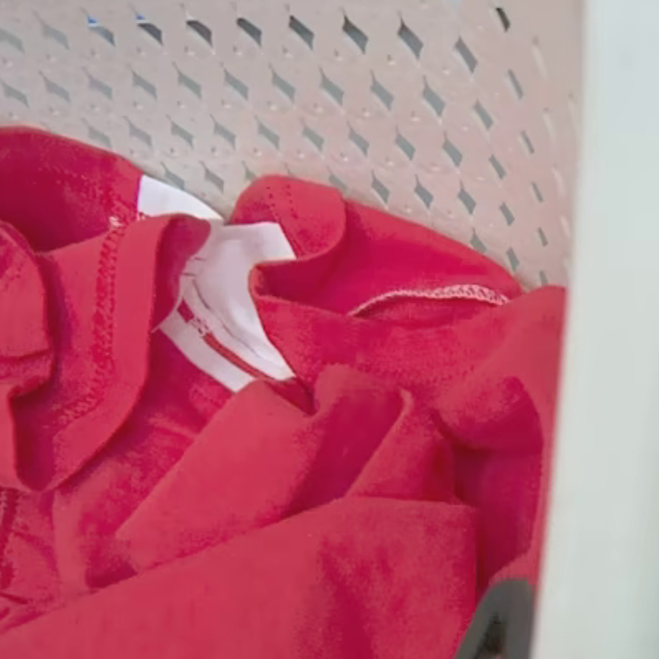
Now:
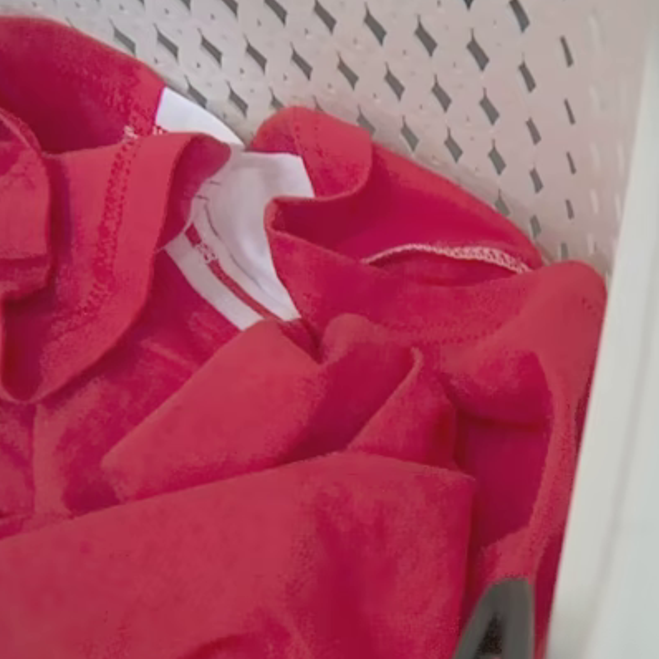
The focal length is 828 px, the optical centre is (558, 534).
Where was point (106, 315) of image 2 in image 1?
[110, 398]
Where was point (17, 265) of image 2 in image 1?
[21, 362]
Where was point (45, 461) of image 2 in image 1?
[66, 545]
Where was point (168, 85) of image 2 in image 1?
[145, 172]
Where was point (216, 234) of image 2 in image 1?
[207, 307]
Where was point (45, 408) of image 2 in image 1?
[61, 494]
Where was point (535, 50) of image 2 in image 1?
[486, 88]
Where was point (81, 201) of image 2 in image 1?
[75, 293]
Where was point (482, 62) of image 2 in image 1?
[438, 107]
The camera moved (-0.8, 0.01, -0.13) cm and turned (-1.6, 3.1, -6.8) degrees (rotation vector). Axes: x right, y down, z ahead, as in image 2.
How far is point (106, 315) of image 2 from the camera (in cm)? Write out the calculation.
In image 1: (110, 398)
Lens distortion: small
Without the rotation = (110, 398) rotated by (1.6, -3.1, 6.8) degrees = (69, 313)
Parallax in x = 69 − 106 = -37 px
Pixels from centre = 69 − 558 = -489 px
Depth = (focal length × move right − pixels from centre × move ahead) ÷ parallax = (828 × (-0.8) − (-489) × (-0.13)) ÷ (-37) = (-662.4 − 63.57) ÷ (-37) = -725.97 ÷ (-37) = 19.6 cm
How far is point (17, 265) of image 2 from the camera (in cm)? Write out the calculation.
In image 1: (21, 362)
Lens distortion: small
Without the rotation = (21, 362) rotated by (1.6, -3.1, 6.8) degrees = (-22, 263)
Parallax in x = -22 − 17 = -39 px
Pixels from centre = -22 − 558 = -580 px
Depth = (focal length × move right − pixels from centre × move ahead) ÷ parallax = (828 × (-0.8) − (-580) × (-0.13)) ÷ (-39) = (-662.4 − 75.4) ÷ (-39) = -737.8 ÷ (-39) = 18.9 cm
